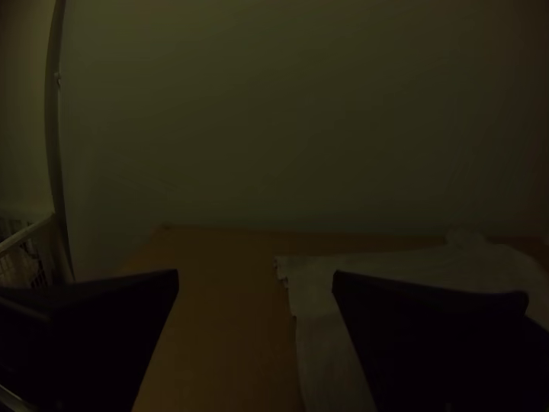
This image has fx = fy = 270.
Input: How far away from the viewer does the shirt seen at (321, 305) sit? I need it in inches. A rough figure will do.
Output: 13 in
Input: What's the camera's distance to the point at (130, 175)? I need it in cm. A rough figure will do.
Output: 57 cm
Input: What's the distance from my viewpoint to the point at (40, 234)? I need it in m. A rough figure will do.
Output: 0.56 m
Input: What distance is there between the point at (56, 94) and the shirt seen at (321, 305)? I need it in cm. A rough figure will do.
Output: 87 cm
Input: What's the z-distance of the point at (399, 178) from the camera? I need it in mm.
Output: 568 mm
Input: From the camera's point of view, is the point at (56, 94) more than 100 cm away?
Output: No
